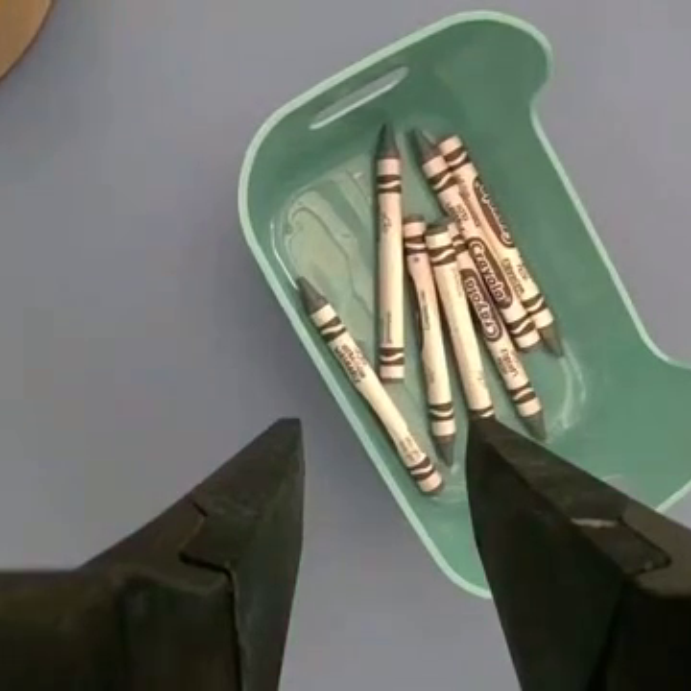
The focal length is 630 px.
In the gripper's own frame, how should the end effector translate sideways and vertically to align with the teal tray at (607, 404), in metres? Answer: right 0.091m, then down 0.046m
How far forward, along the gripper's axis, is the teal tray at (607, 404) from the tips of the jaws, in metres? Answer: around 0.111m
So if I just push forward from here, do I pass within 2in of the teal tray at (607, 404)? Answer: no
